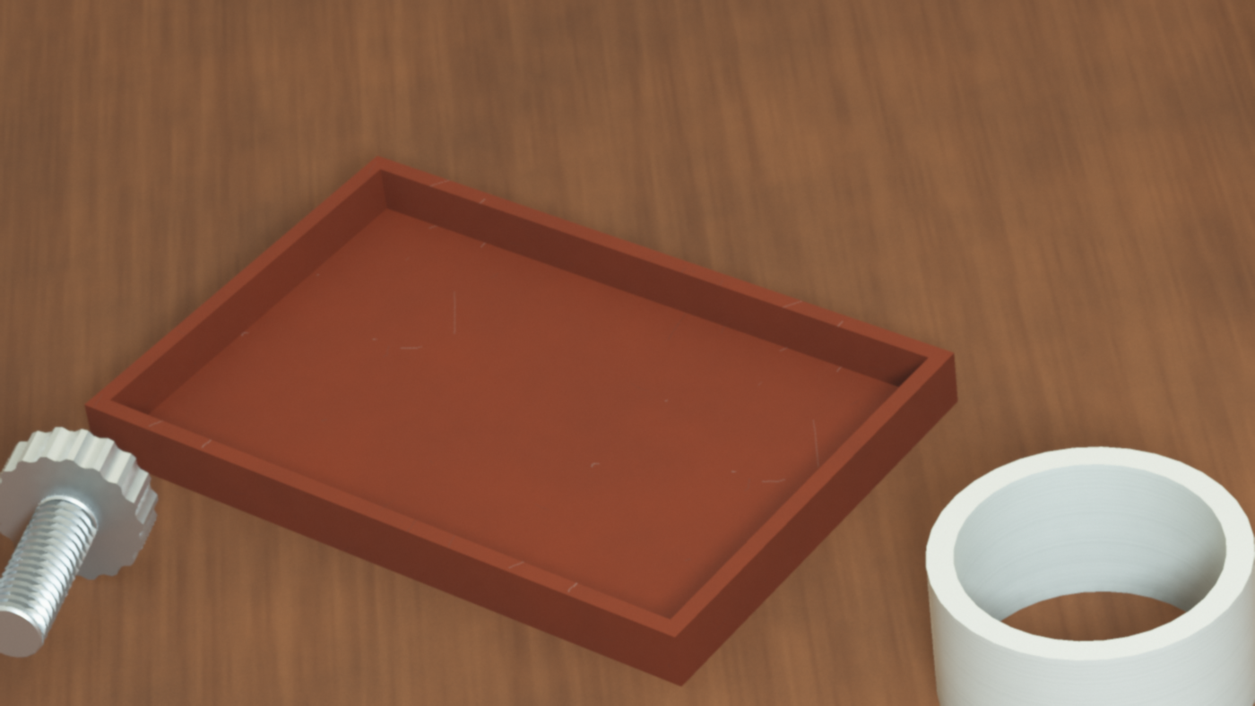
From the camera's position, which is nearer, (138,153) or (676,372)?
(676,372)

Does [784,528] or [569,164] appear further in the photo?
[569,164]

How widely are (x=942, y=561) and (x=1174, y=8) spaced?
353 millimetres

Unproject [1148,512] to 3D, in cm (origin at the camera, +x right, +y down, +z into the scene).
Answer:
(14.9, 4.5, 131.2)

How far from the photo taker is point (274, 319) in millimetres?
1478

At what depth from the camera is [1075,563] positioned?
52.39 inches

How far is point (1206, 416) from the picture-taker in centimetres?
139.5

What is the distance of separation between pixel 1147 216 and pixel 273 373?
285 millimetres

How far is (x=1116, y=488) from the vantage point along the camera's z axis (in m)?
1.312

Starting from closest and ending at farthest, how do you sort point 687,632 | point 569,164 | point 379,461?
point 687,632
point 379,461
point 569,164

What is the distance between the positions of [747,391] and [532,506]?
0.268 ft

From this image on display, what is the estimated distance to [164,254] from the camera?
4.981 feet

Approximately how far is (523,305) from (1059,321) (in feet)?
0.563

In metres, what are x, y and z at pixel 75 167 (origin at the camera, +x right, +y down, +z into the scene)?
(-0.188, -0.063, 1.564)

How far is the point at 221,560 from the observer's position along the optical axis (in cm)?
139.0

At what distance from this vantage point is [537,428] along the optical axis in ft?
4.657

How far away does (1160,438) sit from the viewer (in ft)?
4.558

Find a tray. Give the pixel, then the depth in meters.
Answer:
(529, 414), 1.426 meters
